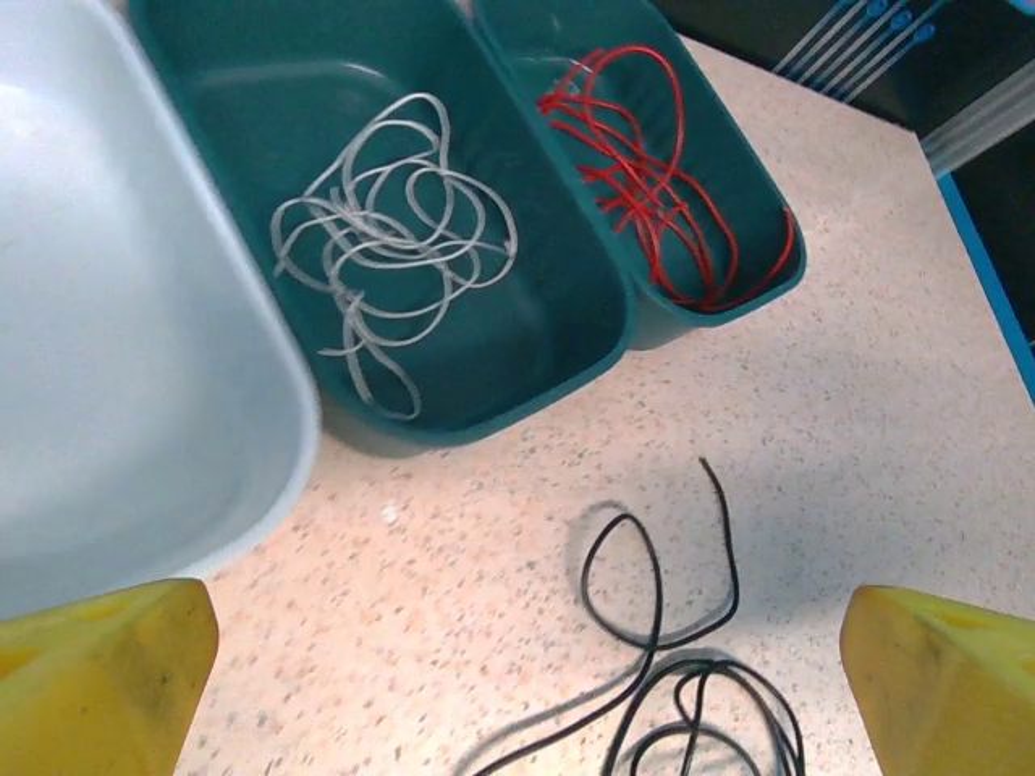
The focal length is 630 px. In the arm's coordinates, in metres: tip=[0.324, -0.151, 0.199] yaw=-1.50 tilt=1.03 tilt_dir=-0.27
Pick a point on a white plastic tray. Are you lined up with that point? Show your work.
White plastic tray: at (159, 421)
Going straight down, the gripper lands at: (294, 665)
Gap right in the image: about -0.067 m
Gap up in the image: about 0.087 m
Image right, in the arm's axes = (cos(yaw), sin(yaw)) = (cos(-1.50), sin(-1.50)) = (0.071, -0.997)
Image up, in the arm's axes = (-sin(yaw), cos(yaw)) = (0.997, 0.071)
Move = gap right * image right + gap up * image up = -0.067 * (0.071, -0.997) + 0.087 * (0.997, 0.071) = (0.082, 0.073) m
New position = tip + move = (0.324, -0.151) + (0.082, 0.073) = (0.406, -0.078) m
Length of the move = sqrt(0.082^2 + 0.073^2) = 0.110 m
Lined up (within 0.02 m)? 0.110 >= 0.02, so no
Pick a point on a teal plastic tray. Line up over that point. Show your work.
Teal plastic tray: at (275, 81)
Going straight down, the gripper lands at: (294, 665)
Gap right in the image: about -0.058 m
Gap up in the image: about 0.282 m
Image right, in the arm's axes = (cos(yaw), sin(yaw)) = (cos(-1.50), sin(-1.50)) = (0.071, -0.997)
Image up, in the arm's axes = (-sin(yaw), cos(yaw)) = (0.997, 0.071)
Move = gap right * image right + gap up * image up = -0.058 * (0.071, -0.997) + 0.282 * (0.997, 0.071) = (0.277, 0.078) m
New position = tip + move = (0.324, -0.151) + (0.277, 0.078) = (0.601, -0.073) m
Length of the move = sqrt(0.277^2 + 0.078^2) = 0.288 m
Lined up to begin with (within 0.02 m)? 0.288 >= 0.02, so no
